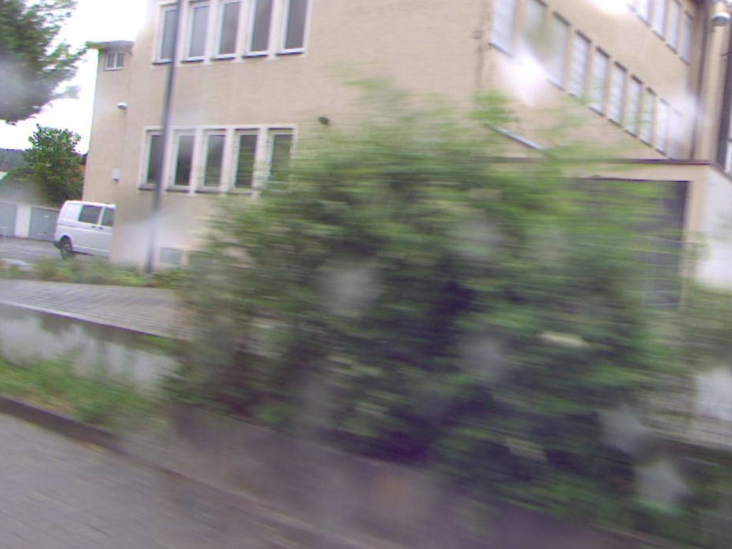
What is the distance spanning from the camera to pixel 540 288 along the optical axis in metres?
3.43

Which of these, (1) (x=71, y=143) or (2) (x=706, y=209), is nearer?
(2) (x=706, y=209)

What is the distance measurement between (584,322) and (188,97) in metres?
20.5

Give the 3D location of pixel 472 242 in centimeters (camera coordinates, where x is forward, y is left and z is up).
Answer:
(357, -49, 14)

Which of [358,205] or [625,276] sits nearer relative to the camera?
[625,276]

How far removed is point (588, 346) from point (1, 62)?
1265 cm

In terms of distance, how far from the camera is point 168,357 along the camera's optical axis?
523 centimetres

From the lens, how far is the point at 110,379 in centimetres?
663

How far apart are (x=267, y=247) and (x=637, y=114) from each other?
2634 millimetres

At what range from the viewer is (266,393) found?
453cm

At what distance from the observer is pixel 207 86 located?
22.4 m

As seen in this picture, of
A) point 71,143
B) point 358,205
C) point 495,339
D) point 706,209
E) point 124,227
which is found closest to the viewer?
point 495,339

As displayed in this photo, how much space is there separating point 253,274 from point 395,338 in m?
1.54

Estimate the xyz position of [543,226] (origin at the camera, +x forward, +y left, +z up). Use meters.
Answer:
(3.76, -0.86, 0.23)

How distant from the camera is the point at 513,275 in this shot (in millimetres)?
3579

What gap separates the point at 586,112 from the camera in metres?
3.86

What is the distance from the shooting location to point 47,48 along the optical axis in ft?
45.6

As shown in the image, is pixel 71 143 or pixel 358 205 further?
pixel 71 143

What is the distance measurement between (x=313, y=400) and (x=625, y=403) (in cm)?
175

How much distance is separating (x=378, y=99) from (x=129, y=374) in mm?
3504

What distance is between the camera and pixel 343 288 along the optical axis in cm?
411

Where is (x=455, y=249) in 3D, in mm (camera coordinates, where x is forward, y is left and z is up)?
(3602, -417, 113)

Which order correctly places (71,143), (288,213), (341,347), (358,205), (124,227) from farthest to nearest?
1. (71,143)
2. (124,227)
3. (288,213)
4. (341,347)
5. (358,205)
